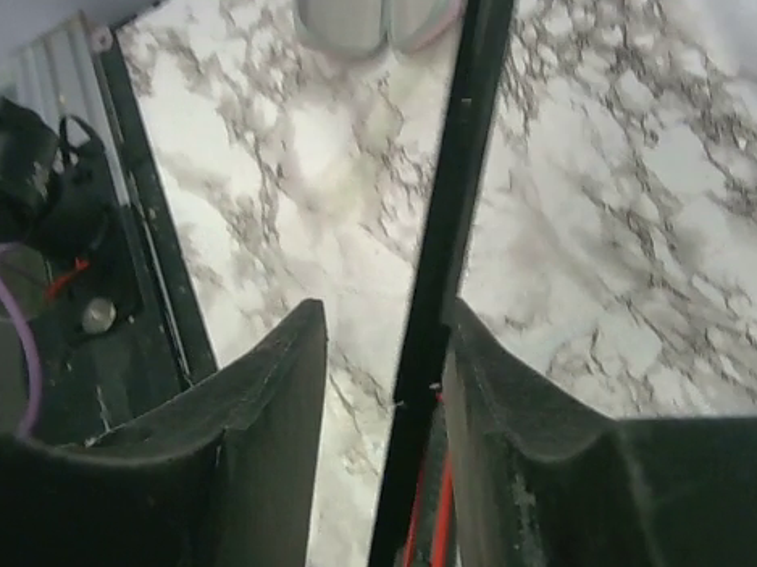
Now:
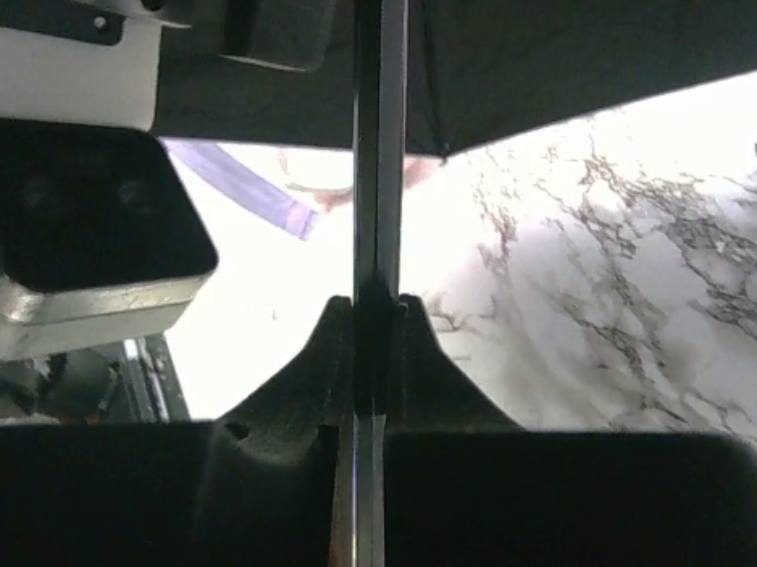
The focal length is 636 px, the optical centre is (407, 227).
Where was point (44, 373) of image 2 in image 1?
[42, 193]
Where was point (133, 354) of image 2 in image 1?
[123, 198]
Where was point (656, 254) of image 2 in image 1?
[678, 145]
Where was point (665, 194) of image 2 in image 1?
[694, 90]
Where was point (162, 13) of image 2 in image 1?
moved
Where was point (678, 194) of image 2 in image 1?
[706, 91]
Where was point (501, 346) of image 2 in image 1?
[514, 219]
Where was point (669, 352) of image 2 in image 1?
[681, 237]
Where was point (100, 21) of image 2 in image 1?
moved
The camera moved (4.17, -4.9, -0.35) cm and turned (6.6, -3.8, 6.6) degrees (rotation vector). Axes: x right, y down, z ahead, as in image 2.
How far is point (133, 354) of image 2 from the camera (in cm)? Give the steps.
Match in image 1: (123, 198)
Lens distortion: small
Corrected for the turn = (123, 198) rotated by (-6.6, 3.8, -6.6) degrees = (174, 301)
Shift in y = 301 - 354 = -53 px
Pixels from centre = 301 - 227 = 74 px
Depth = (focal length * move down - pixels from centre * move ahead) / shift = (636 * (-4.9) - 74 * (-0.35)) / (-53) = (-3116.4 - (-25.9)) / (-53) = -3090.5 / (-53) = 58.3 cm
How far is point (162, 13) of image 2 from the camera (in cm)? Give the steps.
Match in image 1: it moved, so can't triangulate
Depth ≈ 13.2 cm
